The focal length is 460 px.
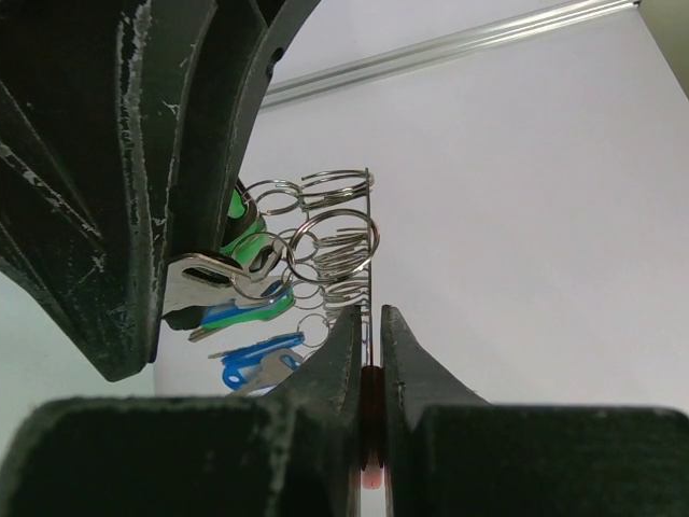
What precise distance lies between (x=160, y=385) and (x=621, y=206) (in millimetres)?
759

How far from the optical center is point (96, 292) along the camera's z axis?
0.367 ft

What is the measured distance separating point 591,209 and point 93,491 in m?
0.756

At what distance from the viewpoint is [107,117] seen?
0.092m

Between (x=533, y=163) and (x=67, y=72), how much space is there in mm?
727

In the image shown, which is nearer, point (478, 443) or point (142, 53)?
point (478, 443)

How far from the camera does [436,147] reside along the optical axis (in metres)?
0.759

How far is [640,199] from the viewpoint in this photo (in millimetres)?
662

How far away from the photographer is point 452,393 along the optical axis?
7.6 cm

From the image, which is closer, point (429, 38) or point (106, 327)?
point (106, 327)

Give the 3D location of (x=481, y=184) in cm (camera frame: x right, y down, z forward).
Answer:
(21.9, -11.7, 72.3)

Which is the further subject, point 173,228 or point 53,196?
point 173,228

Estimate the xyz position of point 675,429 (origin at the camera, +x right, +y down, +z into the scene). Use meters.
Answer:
(0.024, 0.012, 0.032)

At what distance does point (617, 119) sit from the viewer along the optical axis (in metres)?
0.705

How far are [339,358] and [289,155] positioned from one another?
751 mm

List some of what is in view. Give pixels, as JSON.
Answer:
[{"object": "strip", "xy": [369, 248]}]

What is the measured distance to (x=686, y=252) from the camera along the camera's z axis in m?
0.626

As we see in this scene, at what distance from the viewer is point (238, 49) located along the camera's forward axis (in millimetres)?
109
